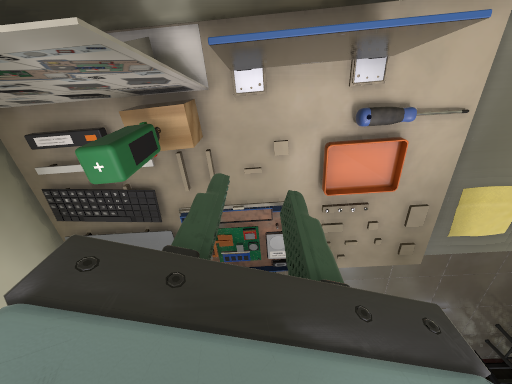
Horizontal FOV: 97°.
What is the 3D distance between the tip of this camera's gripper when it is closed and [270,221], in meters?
0.383

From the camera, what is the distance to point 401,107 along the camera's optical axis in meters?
0.417

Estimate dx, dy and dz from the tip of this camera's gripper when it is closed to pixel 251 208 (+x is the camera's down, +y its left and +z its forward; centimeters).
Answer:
(3.5, 1.0, 35.8)

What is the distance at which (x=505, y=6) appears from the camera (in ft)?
1.137

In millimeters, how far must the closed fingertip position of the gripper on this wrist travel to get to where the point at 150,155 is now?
210

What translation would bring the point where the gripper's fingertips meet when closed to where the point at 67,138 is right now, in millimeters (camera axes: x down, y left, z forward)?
(-100, 346, 265)

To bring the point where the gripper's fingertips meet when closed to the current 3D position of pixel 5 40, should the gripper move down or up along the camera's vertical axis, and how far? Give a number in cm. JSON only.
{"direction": "up", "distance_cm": 8.9}

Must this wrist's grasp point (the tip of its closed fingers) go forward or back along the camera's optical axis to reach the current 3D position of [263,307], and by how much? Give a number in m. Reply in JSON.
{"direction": "back", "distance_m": 0.097}

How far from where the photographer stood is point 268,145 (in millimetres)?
454

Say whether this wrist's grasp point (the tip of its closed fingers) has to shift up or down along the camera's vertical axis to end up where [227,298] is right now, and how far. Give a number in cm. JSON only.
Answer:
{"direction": "down", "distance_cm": 2.4}

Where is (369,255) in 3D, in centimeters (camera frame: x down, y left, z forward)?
(16.4, -29.3, 58.8)

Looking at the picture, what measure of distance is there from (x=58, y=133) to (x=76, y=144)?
1.29 inches

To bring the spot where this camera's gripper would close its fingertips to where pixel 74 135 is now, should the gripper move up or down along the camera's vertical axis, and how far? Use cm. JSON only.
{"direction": "up", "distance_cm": 10.5}

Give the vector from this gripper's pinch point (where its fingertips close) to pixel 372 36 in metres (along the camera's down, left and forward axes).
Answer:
(-0.165, -0.122, 0.085)

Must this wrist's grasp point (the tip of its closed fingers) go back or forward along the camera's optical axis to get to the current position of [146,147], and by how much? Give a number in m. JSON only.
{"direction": "forward", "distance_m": 0.139}

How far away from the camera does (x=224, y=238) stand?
1.777 feet

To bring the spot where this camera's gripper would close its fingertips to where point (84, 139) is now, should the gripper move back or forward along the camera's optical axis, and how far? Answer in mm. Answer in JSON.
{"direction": "forward", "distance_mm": 265}

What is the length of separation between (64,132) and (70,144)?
0.022 meters

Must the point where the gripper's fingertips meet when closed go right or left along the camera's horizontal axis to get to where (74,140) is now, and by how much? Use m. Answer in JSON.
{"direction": "left", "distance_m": 0.334}

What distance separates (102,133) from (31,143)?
136 millimetres
